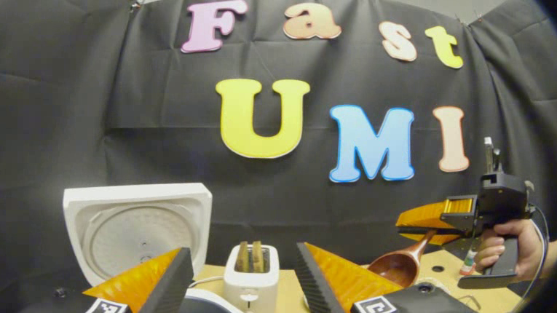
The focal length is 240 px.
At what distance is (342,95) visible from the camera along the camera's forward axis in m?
0.85

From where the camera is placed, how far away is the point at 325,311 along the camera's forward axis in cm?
7.8

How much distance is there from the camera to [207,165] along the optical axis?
834 millimetres

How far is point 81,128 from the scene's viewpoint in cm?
65.5

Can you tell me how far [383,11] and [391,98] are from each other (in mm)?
530

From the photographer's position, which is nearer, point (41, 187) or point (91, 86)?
point (41, 187)

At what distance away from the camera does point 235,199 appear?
0.84 metres

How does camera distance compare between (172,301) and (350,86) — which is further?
(350,86)

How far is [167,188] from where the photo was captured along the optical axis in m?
0.34

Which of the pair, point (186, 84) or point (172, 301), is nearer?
point (172, 301)

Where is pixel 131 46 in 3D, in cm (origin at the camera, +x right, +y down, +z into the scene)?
(-68.7, -60.9, 83.8)

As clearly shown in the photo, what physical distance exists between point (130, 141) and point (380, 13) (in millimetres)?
1325

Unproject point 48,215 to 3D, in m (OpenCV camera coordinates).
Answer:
(-0.772, 0.247, 0.476)

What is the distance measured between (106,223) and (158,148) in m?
0.61

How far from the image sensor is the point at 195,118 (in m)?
0.84

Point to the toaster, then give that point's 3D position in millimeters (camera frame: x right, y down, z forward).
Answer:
(251, 280), at (-51, 335, 478)

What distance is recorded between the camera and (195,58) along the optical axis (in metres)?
0.85

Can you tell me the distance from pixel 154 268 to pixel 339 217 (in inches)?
32.64
